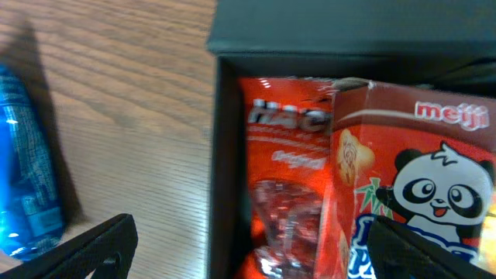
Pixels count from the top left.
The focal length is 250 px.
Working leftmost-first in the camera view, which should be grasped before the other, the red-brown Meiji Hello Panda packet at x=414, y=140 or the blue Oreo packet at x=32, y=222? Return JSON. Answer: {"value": "the blue Oreo packet"}
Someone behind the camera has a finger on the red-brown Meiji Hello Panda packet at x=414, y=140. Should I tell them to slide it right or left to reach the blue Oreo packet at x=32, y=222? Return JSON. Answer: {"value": "left"}
